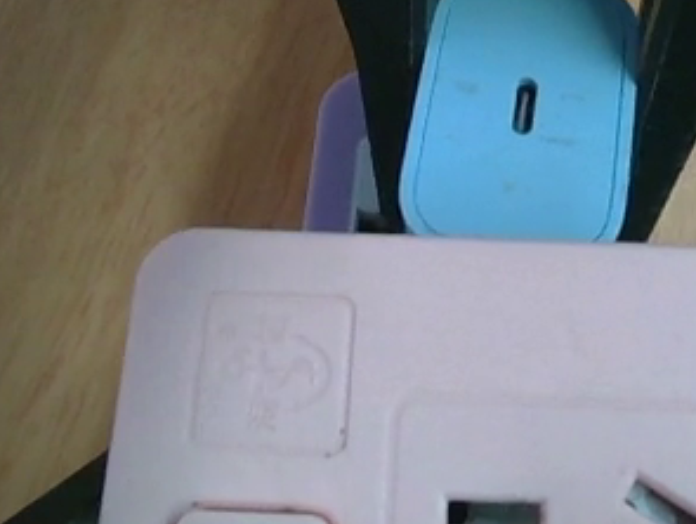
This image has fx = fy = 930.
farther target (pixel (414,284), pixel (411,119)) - pixel (411,119)
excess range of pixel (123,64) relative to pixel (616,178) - 8.9 cm
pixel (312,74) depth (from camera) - 19.8 cm
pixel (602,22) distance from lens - 11.5 cm
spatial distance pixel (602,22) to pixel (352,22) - 3.2 cm
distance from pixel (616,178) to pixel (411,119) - 2.6 cm
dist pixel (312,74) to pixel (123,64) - 4.0 cm
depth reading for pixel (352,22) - 11.8 cm
